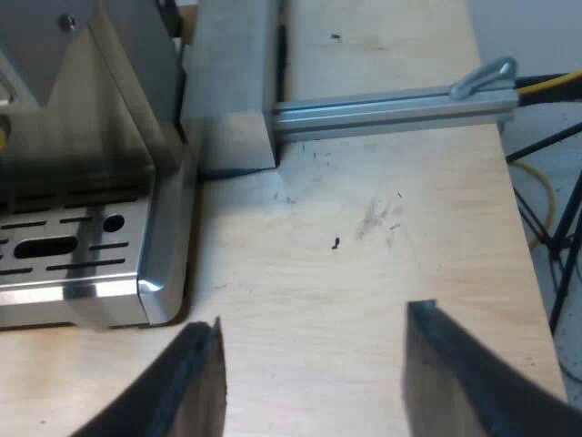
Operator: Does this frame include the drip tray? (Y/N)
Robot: Y.
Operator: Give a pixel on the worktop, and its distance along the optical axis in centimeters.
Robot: (363,238), 49.9 centimeters
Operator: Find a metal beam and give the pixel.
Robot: (232,82)
